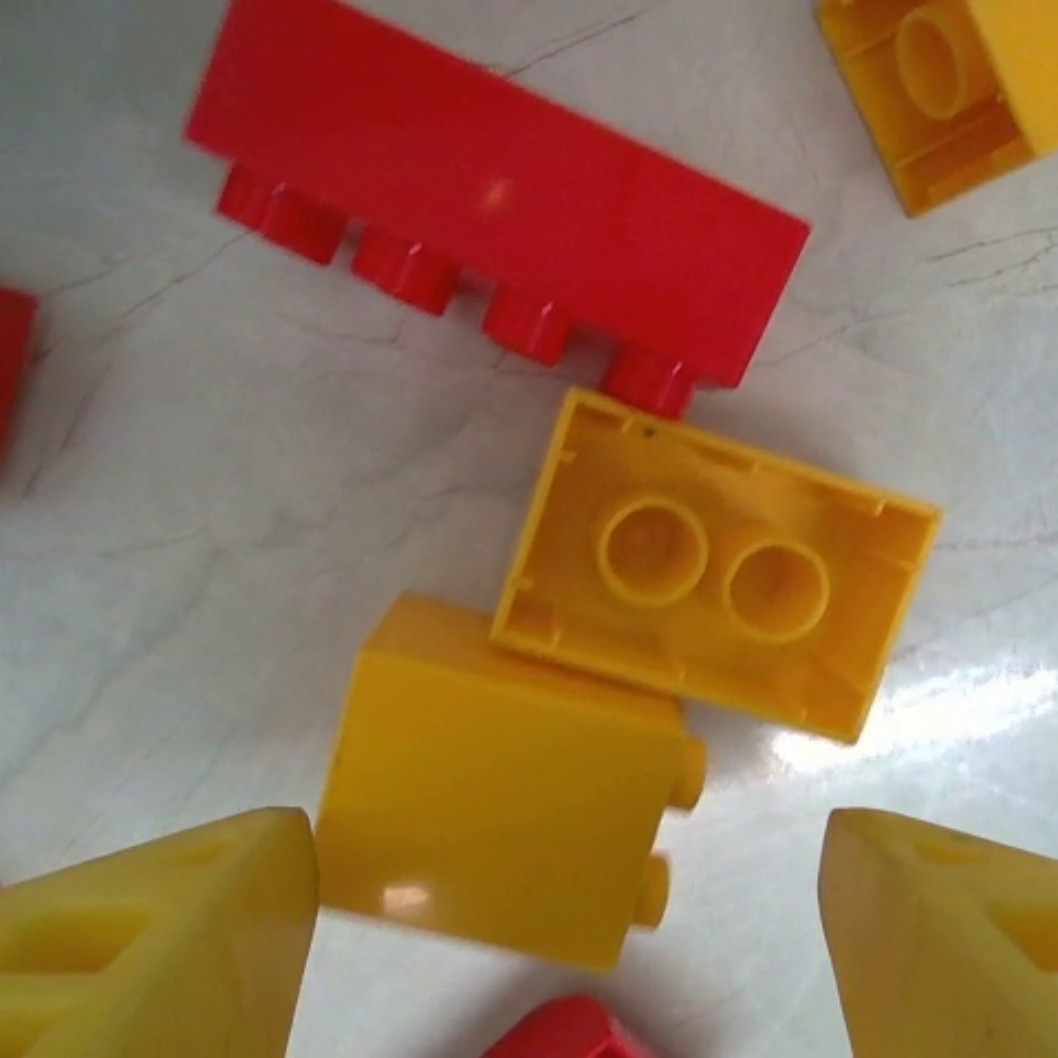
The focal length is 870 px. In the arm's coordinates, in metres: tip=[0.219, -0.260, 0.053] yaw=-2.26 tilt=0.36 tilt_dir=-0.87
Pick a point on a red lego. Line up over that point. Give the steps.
Red lego: at (342, 120)
Spot straight below the gripper: (566, 839)
Offset right in the image ~ -0.022 m
Offset up in the image ~ 0.077 m
Image right, in the arm's axes = (cos(yaw), sin(yaw)) = (cos(-2.26), sin(-2.26)) = (-0.636, -0.772)
Image up, in the arm's axes = (-sin(yaw), cos(yaw)) = (0.772, -0.636)
Move = offset right * image right + offset up * image up = -0.022 * (-0.636, -0.772) + 0.077 * (0.772, -0.636) = (0.073, -0.032) m
New position = tip + move = (0.219, -0.260) + (0.073, -0.032) = (0.292, -0.292) m
Distance to move = sqrt(0.073**2 + (-0.032)**2) = 0.080 m
Lined up before the move (within 0.02 m)? 0.080 >= 0.02, so no
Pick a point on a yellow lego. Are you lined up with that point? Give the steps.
Yellow lego: at (503, 783)
Spot straight below the gripper: (566, 839)
Offset right in the image ~ -0.007 m
Offset up in the image ~ 0.007 m
Image right, in the arm's axes = (cos(yaw), sin(yaw)) = (cos(-2.26), sin(-2.26)) = (-0.636, -0.772)
Image up, in the arm's axes = (-sin(yaw), cos(yaw)) = (0.772, -0.636)
Move = offset right * image right + offset up * image up = -0.007 * (-0.636, -0.772) + 0.007 * (0.772, -0.636) = (0.010, 0.001) m
New position = tip + move = (0.219, -0.260) + (0.010, 0.001) = (0.229, -0.259) m
Distance to move = sqrt(0.010**2 + 0.001**2) = 0.010 m
Lined up (within 0.02 m)? 0.010 < 0.02, so yes
